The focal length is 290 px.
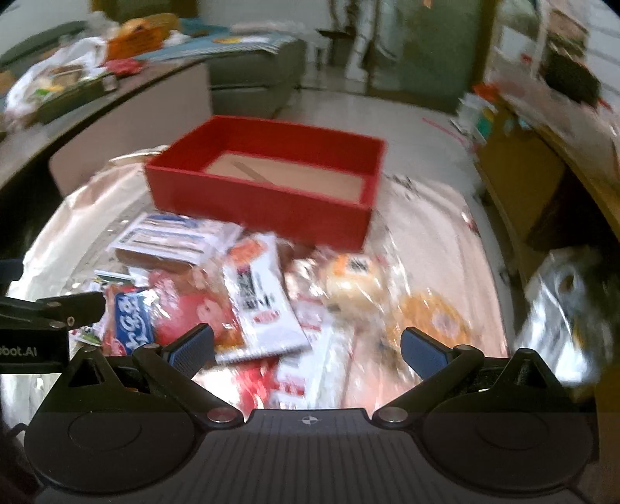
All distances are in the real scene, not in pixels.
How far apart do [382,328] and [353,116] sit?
1387mm

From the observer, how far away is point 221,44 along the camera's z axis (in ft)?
2.381

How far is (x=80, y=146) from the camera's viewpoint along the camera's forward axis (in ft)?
1.122

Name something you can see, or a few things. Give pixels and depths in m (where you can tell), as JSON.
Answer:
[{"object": "empty red box", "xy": [263, 202], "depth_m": 0.294}, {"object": "round bun", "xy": [357, 279], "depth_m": 0.236}, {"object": "yellow cake", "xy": [430, 321], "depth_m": 0.233}, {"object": "crumpled silver bag", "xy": [561, 310]}]

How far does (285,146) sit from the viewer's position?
1.420ft

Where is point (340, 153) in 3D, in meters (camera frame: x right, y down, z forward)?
(0.046, -0.167, 0.417)

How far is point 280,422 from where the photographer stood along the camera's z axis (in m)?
0.054

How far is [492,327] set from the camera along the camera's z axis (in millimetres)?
261

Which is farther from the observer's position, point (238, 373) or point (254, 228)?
point (254, 228)

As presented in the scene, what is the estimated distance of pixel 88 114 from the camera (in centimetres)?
33.9

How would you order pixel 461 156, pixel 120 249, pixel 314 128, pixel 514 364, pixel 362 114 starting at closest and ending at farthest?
pixel 514 364, pixel 120 249, pixel 314 128, pixel 461 156, pixel 362 114

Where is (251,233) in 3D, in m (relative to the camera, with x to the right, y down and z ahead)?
(-0.067, -0.034, 0.326)

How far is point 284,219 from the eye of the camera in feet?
0.993

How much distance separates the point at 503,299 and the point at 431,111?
1.463 m

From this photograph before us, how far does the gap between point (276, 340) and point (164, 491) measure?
0.193m

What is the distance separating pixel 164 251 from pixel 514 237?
2.383 ft

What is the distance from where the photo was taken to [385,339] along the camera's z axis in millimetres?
234

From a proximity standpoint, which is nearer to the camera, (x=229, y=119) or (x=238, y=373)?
(x=238, y=373)
